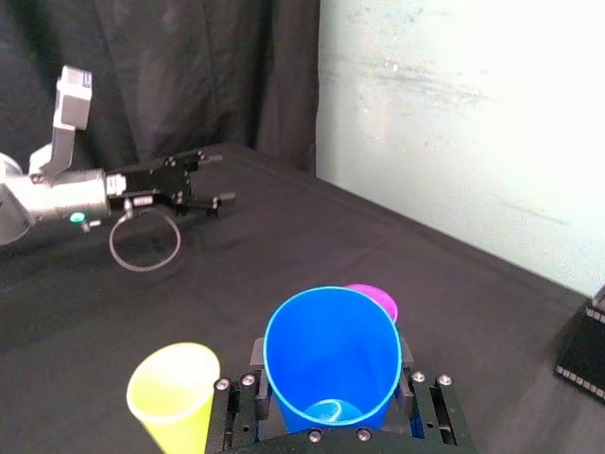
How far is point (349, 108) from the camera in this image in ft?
3.25

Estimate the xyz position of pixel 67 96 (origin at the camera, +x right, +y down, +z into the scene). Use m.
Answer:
(-0.217, -0.125, 0.336)

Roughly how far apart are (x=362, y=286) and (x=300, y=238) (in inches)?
9.02

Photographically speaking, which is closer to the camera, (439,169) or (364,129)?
(439,169)

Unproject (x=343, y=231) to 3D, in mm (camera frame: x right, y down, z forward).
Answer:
(59, -3, 586)

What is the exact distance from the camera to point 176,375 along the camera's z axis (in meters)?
0.29

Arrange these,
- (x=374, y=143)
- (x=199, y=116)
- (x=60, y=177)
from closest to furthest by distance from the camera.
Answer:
(x=60, y=177), (x=199, y=116), (x=374, y=143)

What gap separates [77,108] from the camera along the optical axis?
1.137 feet

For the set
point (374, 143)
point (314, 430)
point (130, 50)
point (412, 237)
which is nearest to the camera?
point (314, 430)

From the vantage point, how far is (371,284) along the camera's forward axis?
476 millimetres

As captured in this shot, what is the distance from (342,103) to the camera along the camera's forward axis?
100.3cm

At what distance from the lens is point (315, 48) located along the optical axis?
884 mm

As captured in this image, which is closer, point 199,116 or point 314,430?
point 314,430

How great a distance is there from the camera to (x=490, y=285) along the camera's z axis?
467 millimetres

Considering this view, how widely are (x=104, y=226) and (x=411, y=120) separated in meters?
0.67

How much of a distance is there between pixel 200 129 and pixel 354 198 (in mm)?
450

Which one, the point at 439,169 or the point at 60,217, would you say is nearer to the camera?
the point at 60,217

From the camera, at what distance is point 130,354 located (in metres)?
0.39

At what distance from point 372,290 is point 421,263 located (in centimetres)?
18.8

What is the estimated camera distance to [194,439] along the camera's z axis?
0.862 feet

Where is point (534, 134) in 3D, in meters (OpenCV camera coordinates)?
(0.408, -0.176, 0.659)

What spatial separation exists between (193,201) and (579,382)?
0.44 m

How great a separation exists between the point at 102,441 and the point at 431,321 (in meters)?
0.34
